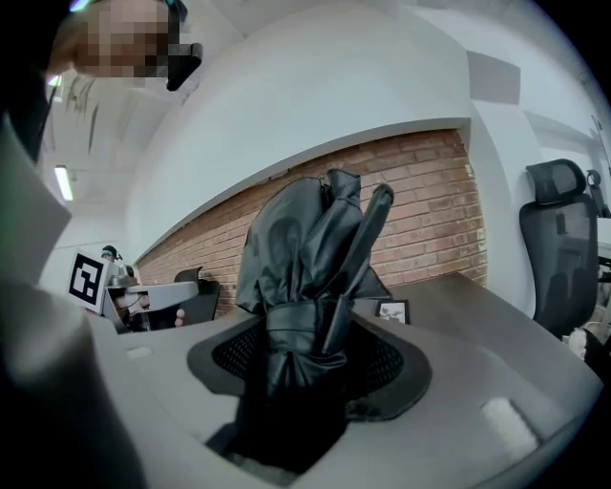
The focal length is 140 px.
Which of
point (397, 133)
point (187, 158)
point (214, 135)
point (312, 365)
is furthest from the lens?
point (187, 158)

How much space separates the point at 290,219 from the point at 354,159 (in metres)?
0.650

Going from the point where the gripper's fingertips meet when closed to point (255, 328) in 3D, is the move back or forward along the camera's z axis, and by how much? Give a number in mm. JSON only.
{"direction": "back", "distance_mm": 21}

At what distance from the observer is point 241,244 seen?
0.859 meters

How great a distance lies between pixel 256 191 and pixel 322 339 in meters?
0.838

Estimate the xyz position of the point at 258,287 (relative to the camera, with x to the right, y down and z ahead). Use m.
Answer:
(-0.034, 0.032, 0.094)

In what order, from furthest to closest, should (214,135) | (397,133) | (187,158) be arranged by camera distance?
(187,158) > (214,135) > (397,133)

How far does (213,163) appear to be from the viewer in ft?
2.336

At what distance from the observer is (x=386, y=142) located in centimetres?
52.4

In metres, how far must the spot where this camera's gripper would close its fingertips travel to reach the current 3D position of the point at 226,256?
0.981

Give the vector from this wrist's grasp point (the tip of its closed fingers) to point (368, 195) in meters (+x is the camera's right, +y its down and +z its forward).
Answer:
(0.275, -0.258, 0.480)

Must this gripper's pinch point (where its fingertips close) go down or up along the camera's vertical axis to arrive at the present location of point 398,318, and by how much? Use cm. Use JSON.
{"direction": "down", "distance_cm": 17.8}

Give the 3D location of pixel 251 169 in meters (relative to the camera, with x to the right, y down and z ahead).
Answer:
(-0.266, -0.347, 0.619)

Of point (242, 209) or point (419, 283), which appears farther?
point (242, 209)

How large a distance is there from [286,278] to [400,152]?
0.735m

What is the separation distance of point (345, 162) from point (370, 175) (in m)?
0.131

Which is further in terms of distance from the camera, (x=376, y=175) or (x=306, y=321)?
(x=376, y=175)

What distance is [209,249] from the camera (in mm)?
983

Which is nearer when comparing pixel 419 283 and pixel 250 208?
pixel 419 283

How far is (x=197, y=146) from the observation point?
0.767 m

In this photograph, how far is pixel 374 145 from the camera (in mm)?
545

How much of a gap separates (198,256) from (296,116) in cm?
123.9

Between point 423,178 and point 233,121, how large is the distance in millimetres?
1036

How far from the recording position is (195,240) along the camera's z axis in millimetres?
1048

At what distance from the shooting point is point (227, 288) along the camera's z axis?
3.138 ft

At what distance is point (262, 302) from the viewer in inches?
3.63

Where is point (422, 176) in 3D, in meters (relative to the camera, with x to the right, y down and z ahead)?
(0.501, -0.286, 0.492)
